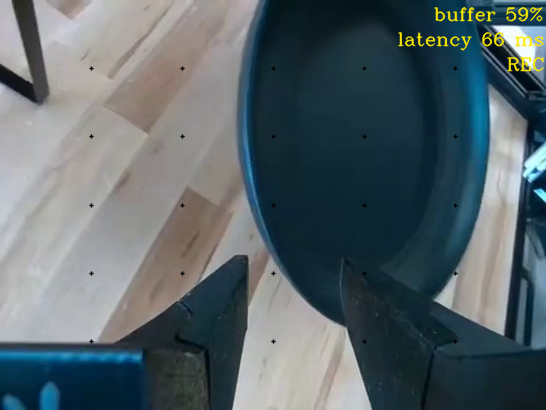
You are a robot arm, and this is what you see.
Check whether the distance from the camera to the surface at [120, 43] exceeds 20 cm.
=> Yes
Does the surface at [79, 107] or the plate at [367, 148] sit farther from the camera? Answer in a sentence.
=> The surface at [79, 107] is the more distant one.
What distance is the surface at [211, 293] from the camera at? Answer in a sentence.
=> I'd estimate 7.7 cm.
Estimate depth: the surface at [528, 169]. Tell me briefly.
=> Depth: 55.5 cm.
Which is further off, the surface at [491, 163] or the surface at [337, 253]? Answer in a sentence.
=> The surface at [491, 163] is more distant.
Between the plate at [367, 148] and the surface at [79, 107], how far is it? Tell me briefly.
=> About 20.3 cm.
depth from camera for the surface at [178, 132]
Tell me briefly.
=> Roughly 29.4 cm from the viewpoint.
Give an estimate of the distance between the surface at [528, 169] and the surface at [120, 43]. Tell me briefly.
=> Straight line: 57.5 cm.
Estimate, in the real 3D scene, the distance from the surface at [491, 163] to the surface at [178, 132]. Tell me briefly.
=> Approximately 43.8 cm.
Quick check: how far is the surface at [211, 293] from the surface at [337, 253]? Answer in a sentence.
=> My estimate is 11.9 cm.
